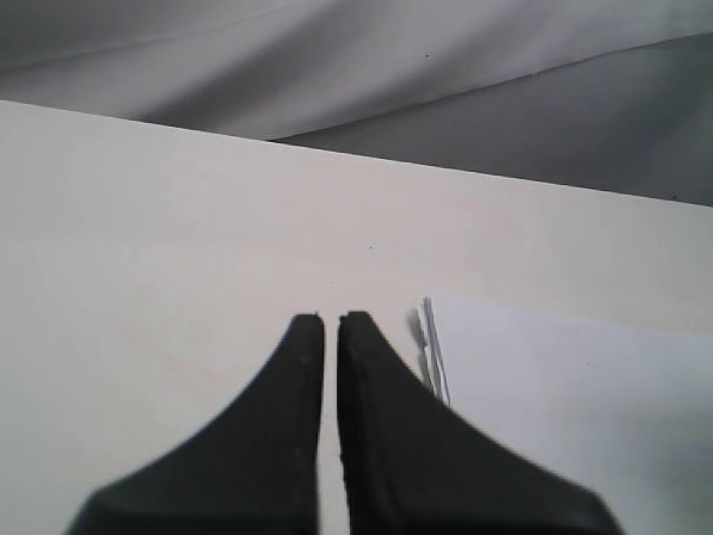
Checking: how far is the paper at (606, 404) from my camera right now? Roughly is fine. About 40 cm
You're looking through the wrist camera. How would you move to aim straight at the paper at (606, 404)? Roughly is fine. 19 cm to the right, 18 cm down
